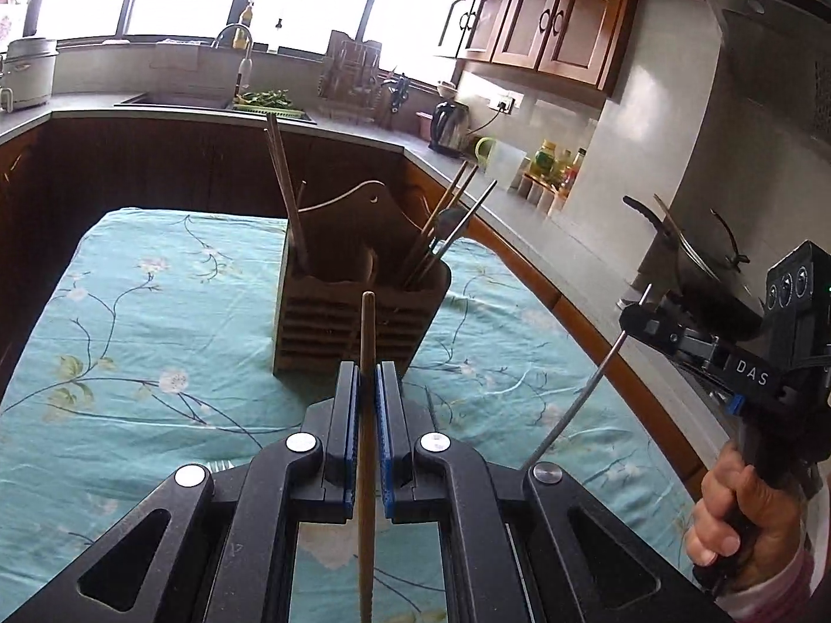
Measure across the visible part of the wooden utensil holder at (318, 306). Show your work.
Actual size ~ 15.5 cm
Opposite edges: (279, 276), (450, 279)
Apparent size = sqrt((450 - 279)**2 + (279 - 276)**2) = 171 px
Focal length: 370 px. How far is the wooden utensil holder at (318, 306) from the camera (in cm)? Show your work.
Depth = focal length * actual size / apparent size = 370 * 15.5 / 171 = 33.5 cm
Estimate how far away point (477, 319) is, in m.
0.556
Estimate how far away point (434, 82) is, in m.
1.880
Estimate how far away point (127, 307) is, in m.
0.365
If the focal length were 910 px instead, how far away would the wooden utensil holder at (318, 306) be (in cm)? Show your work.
Depth = focal length * actual size / apparent size = 910 * 15.5 / 171 = 82.5 cm
